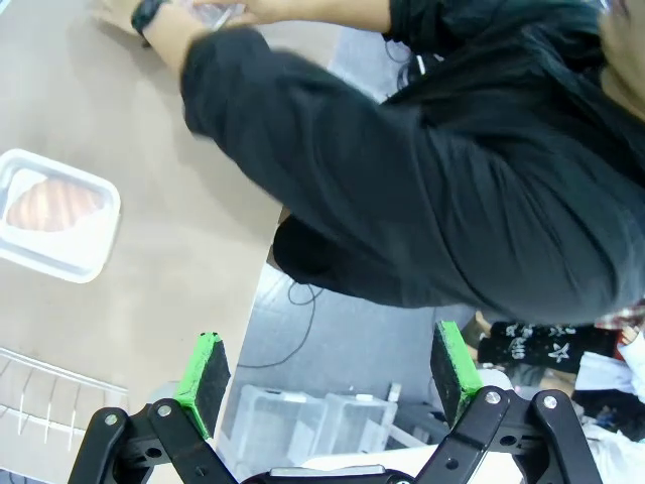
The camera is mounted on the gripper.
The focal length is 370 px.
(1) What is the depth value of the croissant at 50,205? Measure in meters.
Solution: Approximately 0.372 m.
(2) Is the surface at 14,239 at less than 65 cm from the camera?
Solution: yes
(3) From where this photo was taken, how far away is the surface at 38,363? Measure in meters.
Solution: That's 0.394 m.
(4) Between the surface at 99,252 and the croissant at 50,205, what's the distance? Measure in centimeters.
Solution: I get 9.8 cm.
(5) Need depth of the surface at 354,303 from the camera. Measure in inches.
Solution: The surface at 354,303 sits about 69.2 in away.
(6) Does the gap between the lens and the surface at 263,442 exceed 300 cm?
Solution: no
